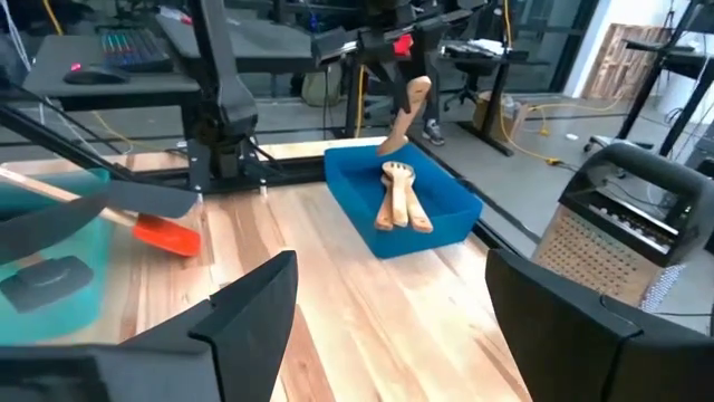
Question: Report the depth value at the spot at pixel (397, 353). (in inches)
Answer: Approximately 15.8 inches.

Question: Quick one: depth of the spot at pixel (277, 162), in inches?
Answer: Approximately 28.5 inches.

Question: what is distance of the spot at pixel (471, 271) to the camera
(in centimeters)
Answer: Approximately 53.4 centimeters.

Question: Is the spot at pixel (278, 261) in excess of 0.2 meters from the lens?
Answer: No.

